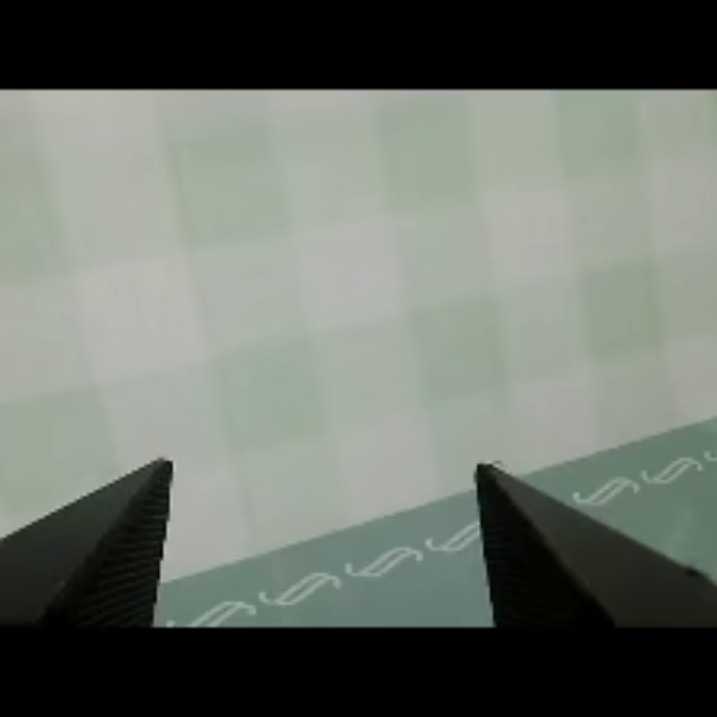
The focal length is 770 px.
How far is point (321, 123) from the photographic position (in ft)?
0.919

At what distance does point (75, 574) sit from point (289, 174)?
21.8cm

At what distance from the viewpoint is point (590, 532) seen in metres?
0.092

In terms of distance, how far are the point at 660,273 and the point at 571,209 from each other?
0.170 ft

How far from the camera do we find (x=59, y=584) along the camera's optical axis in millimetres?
78

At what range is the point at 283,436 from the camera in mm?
285

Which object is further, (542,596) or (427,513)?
(427,513)

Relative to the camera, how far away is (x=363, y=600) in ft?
0.985

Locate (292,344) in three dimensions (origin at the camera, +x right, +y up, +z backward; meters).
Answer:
(-0.015, 0.010, -0.283)

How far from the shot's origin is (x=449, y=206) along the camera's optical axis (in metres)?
0.298

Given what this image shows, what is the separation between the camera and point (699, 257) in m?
0.335

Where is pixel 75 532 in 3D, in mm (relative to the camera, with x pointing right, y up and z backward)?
(-30, -19, -90)

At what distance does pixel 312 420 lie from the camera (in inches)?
11.33

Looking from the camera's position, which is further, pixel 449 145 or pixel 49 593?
pixel 449 145

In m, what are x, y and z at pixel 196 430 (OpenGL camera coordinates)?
(-0.049, -0.021, -0.275)

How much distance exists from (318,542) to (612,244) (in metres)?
0.173

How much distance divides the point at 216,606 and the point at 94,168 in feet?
0.529

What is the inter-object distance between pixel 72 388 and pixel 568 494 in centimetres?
20.3

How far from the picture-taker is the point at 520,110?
30.4 cm

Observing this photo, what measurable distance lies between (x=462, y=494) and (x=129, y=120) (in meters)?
0.188

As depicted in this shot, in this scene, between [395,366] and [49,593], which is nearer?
[49,593]
